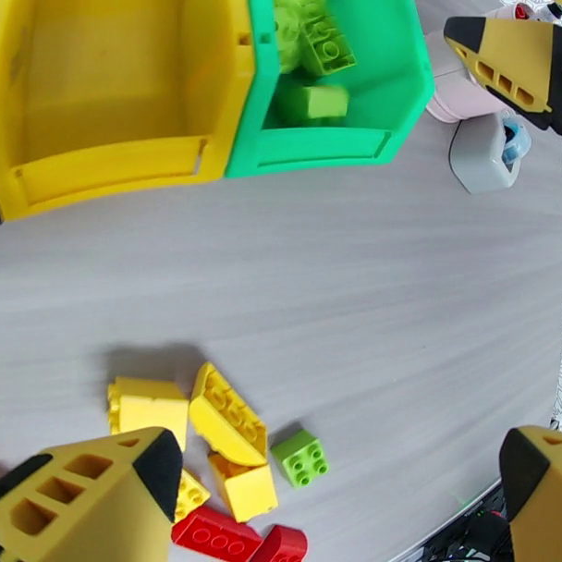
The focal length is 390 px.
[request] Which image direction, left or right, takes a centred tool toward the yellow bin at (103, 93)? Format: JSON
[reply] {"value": "left"}
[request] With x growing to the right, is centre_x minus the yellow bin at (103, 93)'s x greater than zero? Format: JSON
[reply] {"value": "yes"}
